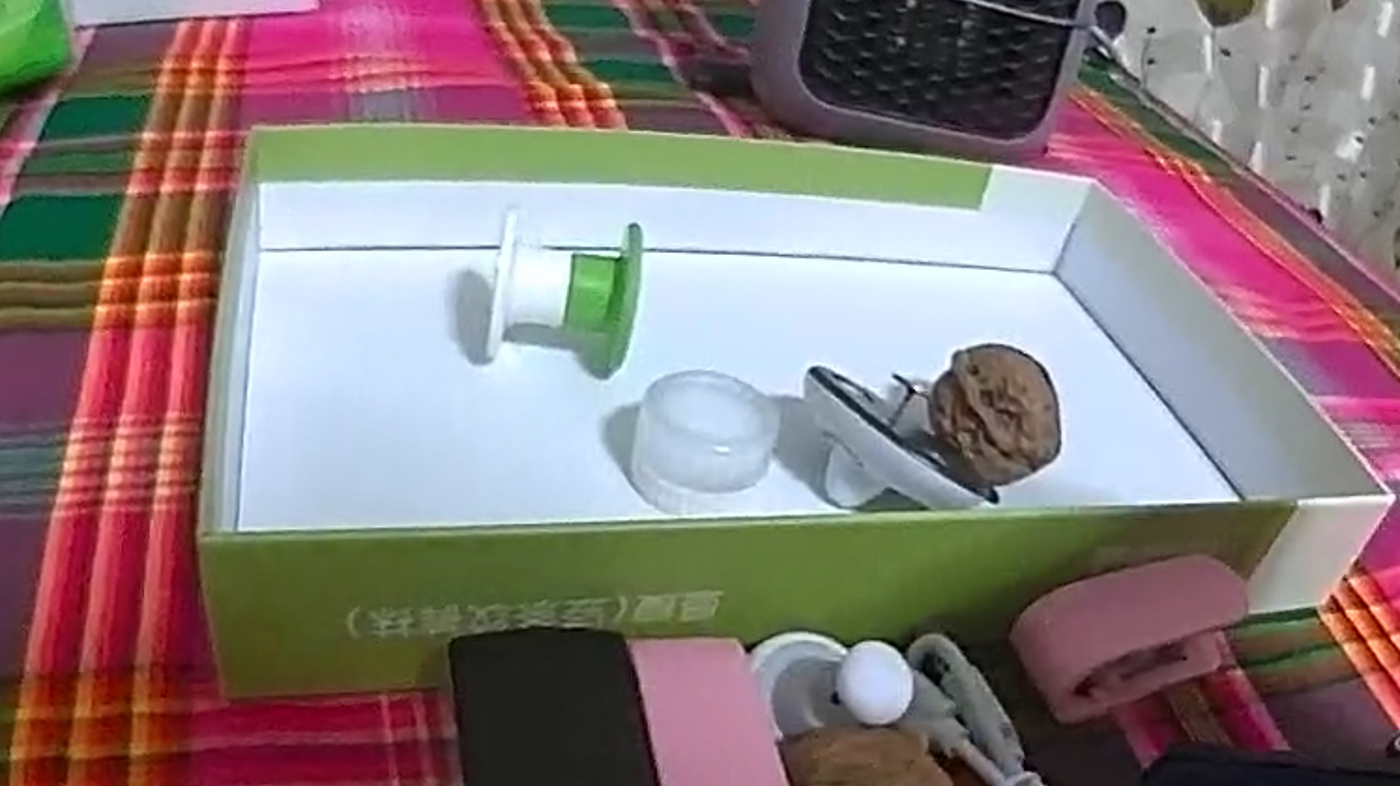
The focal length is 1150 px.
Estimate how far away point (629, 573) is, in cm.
17.5
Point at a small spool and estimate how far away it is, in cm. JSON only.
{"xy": [547, 289], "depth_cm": 25.5}
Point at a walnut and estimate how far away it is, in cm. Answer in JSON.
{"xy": [994, 416], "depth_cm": 24.4}
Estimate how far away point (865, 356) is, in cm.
28.7
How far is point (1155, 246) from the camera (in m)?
0.302
